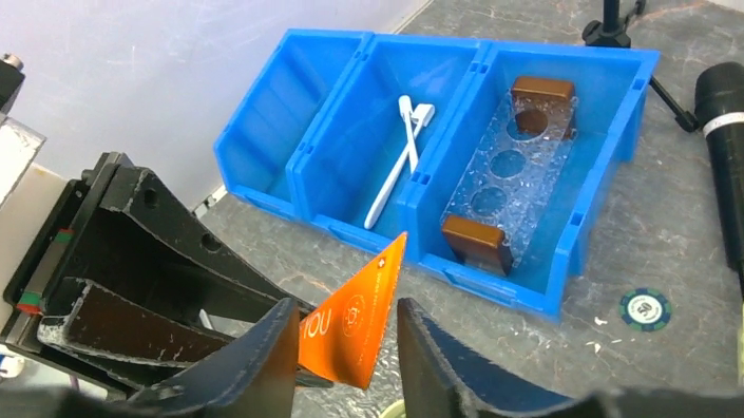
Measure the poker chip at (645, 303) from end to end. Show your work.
True span ~ 3.9 cm
Edges: (645, 288), (645, 330)
Apparent span = 330 - 288 = 42 px
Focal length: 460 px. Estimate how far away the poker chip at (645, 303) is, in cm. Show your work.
Distance = focal length * true span / apparent span = 460 * 3.9 / 42 = 42.7 cm
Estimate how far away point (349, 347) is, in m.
0.14
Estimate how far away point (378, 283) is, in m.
0.13
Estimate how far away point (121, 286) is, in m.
0.18
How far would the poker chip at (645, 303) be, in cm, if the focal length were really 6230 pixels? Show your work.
Distance = focal length * true span / apparent span = 6230 * 3.9 / 42 = 578.5 cm
